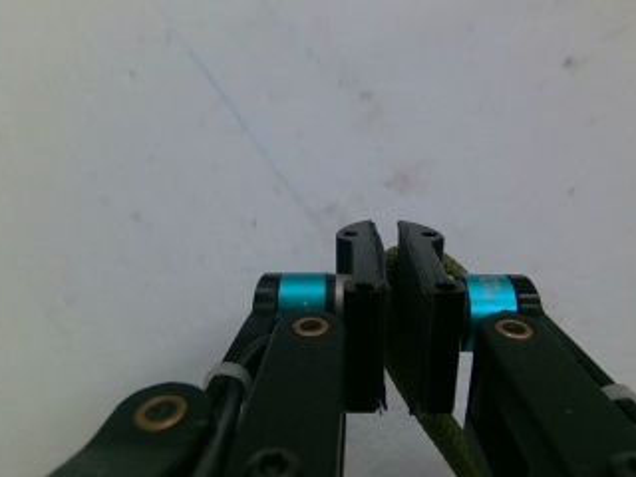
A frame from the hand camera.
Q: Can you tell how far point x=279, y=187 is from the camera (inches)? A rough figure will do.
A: 7
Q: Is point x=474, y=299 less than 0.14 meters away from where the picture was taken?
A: yep
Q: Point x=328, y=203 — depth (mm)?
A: 183
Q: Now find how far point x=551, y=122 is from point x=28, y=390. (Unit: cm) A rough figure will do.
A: 24
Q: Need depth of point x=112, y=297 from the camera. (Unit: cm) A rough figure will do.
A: 17
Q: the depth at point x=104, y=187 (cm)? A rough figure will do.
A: 19
